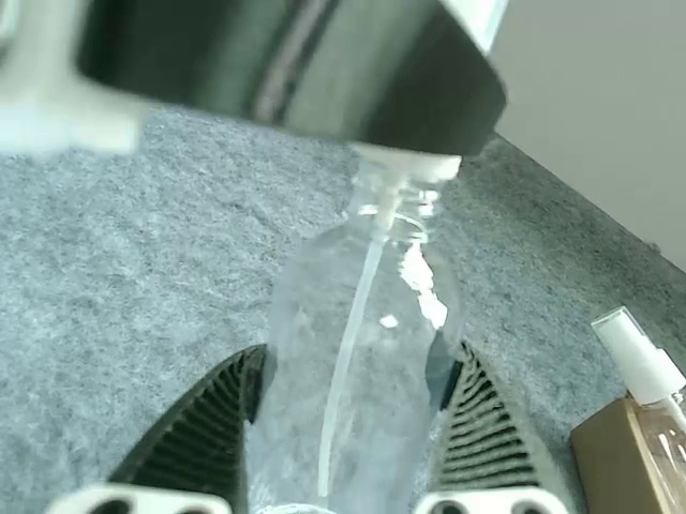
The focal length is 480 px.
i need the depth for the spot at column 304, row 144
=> About 34.6 cm
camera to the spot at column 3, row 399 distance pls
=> About 17.2 cm
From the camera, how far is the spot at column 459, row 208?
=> About 36.5 cm
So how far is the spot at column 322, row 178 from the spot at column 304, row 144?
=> About 3.6 cm
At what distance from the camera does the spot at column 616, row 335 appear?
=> About 22.7 cm
